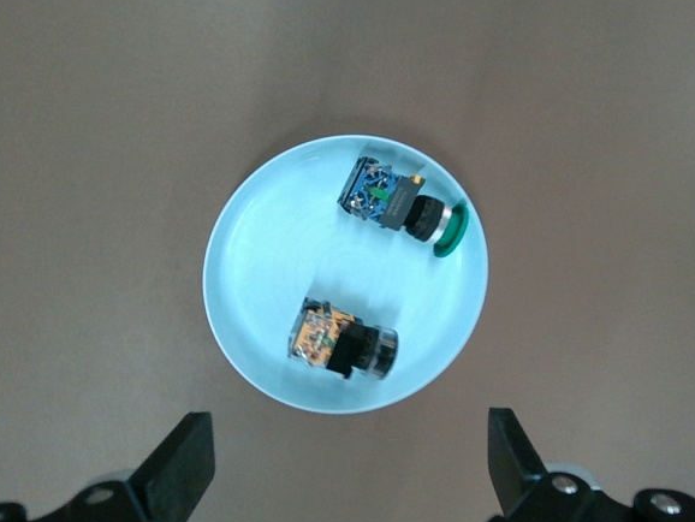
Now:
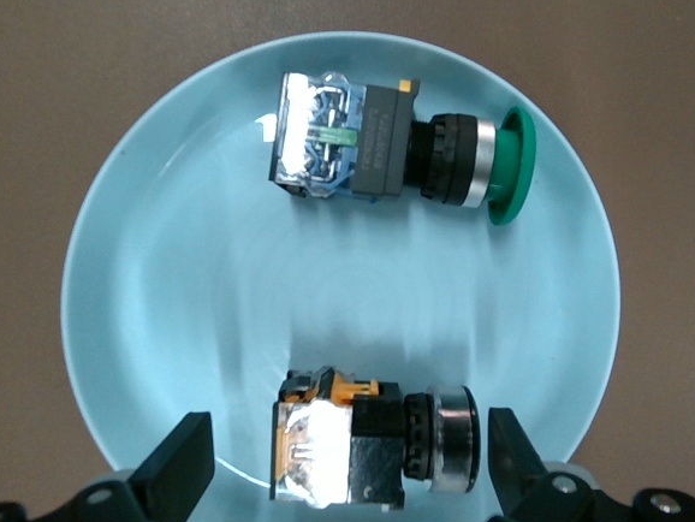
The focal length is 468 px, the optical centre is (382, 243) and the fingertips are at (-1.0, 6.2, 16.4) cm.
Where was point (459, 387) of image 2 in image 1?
[392, 330]
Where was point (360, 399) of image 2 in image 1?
[344, 321]
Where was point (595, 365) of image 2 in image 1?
[456, 340]
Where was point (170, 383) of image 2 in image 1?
[241, 282]
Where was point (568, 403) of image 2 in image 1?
[439, 353]
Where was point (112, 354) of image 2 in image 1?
[219, 259]
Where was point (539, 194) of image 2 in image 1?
[461, 248]
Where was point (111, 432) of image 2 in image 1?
[211, 304]
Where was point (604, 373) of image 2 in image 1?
[459, 345]
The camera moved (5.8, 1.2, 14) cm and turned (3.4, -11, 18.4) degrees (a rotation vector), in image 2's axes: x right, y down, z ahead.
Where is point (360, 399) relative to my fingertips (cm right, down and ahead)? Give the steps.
Match in image 1: (344, 321)
Lens distortion: small
Without the rotation = (344, 321) rotated by (-3.4, 11, -18.4) degrees = (464, 344)
Parallax in x = 464 - 360 = 104 px
Pixels from centre = 464 - 382 = 82 px
Depth = (focal length * move right - pixels from centre * move ahead) / parallax = (468 * 5.8 - 82 * 14) / 104 = (2714.4 - 1148) / 104 = 1566.4 / 104 = 15.1 cm
Right of the camera = (x - centre x) * depth / focal length = (360 - 382) * 15.1 / 468 = -0.7 cm
Down from the camera = (y - centre y) * depth / focal length = (399 - 243) * 15.1 / 468 = 5.0 cm
From the fingertips = (right, down, depth) - fingertips = (-0.7, 5.0, 15.1) - (-1.0, 6.2, 16.4) = (0.3, -1.2, -1.3) cm
Between the fingers? maybe
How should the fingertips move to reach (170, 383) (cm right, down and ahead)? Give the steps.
Match in image 1: (241, 282)
Lens distortion: small
Without the rotation = (241, 282) rotated by (-3.4, 11, -18.4) degrees = (356, 335)
Parallax in x = 356 - 170 = 186 px
Pixels from centre = 356 - 382 = -26 px
Depth = (focal length * move right - pixels from centre * move ahead) / parallax = (468 * 5.8 - (-26) * 14) / 186 = (2714.4 - (-364)) / 186 = 3078.4 / 186 = 16.6 cm
Right of the camera = (x - centre x) * depth / focal length = (170 - 382) * 16.6 / 468 = -7.5 cm
Down from the camera = (y - centre y) * depth / focal length = (383 - 243) * 16.6 / 468 = 5.0 cm
From the fingertips = (right, down, depth) - fingertips = (-7.5, 5.0, 16.6) - (-1.0, 6.2, 16.4) = (-6.5, -1.2, 0.2) cm
Between the fingers? no
